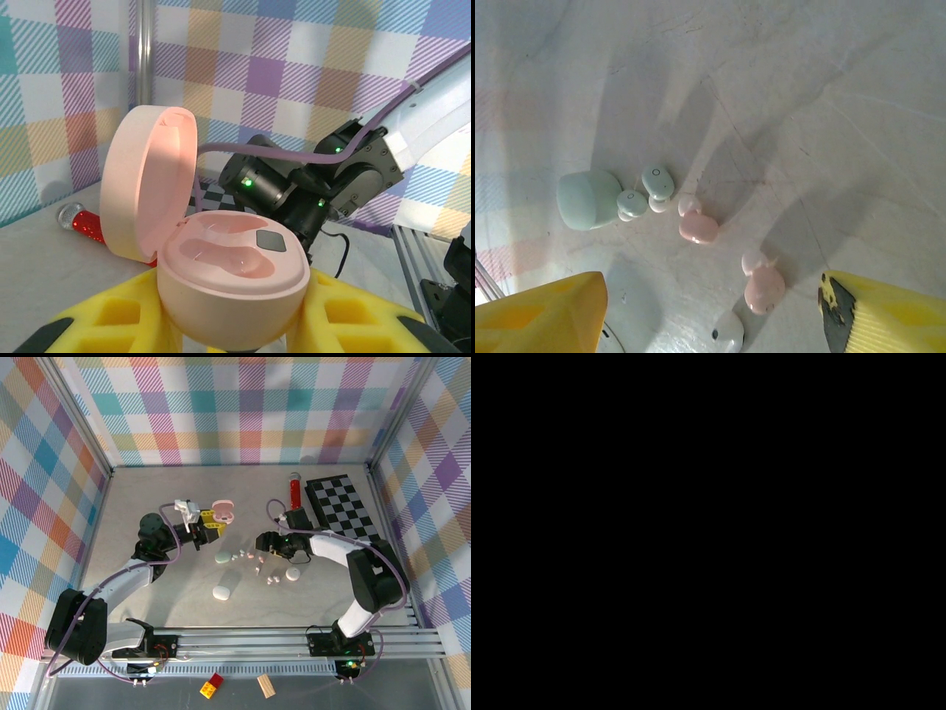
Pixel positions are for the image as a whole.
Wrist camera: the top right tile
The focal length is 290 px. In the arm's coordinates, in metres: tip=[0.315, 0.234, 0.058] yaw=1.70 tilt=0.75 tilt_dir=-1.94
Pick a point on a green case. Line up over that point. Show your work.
Green case: pixel (587, 198)
Spot straight below the gripper: (778, 244)
Gap right in the image ≈ -0.122 m
Gap up in the image ≈ 0.011 m
Image right, in the arm's axes = (cos(yaw), sin(yaw)) = (cos(1.70), sin(1.70)) = (-0.129, 0.992)
Image up, in the arm's axes = (-sin(yaw), cos(yaw)) = (-0.992, -0.129)
Move = gap right × image right + gap up × image up = -0.122 × (-0.129, 0.992) + 0.011 × (-0.992, -0.129) = (0.005, -0.122) m
Goal = tip + move = (0.315, 0.234) + (0.005, -0.122) = (0.320, 0.112) m
Length of the move = √(0.005² + (-0.122)²) = 0.122 m
Lined up to begin with (within 0.02 m)? 0.122 ≥ 0.02, so no
